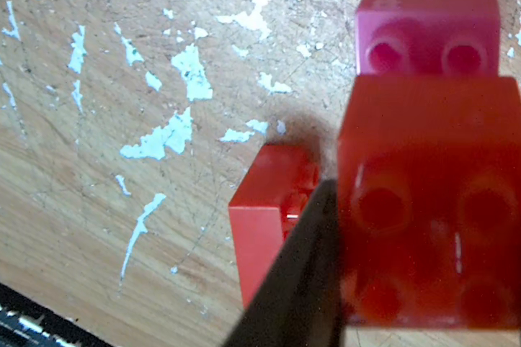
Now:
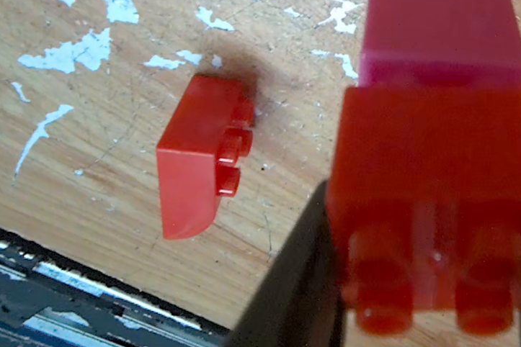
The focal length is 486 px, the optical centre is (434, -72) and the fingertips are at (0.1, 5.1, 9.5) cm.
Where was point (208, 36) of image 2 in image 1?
[271, 101]
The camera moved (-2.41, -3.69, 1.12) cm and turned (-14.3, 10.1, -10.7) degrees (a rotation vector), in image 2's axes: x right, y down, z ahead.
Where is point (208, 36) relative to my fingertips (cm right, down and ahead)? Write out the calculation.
Match in image 1: (271, 101)
Lens distortion: small
Corrected for the turn = (271, 101) rotated by (14.3, -10.1, 10.7) degrees = (160, -60)
Shift in y = -60 - 36 = -96 px
Pixels from centre = -60 - (-72) = 12 px
Depth = (focal length * move down - pixels from centre * move ahead) / shift = (486 * (-3.69) - 12 * 1.12) / (-96) = (-1793.34 - 13.44) / (-96) = -1806.78 / (-96) = 18.8 cm
Right of the camera ~ -8.8 cm
Down from the camera ~ 3.9 cm
Offset = (right, down, depth) - fingertips = (-8.8, 3.9, 18.8) - (0.1, 5.1, 9.5) = (-8.9, -1.2, 9.3) cm
If I closed now, would that point be between the fingertips? no
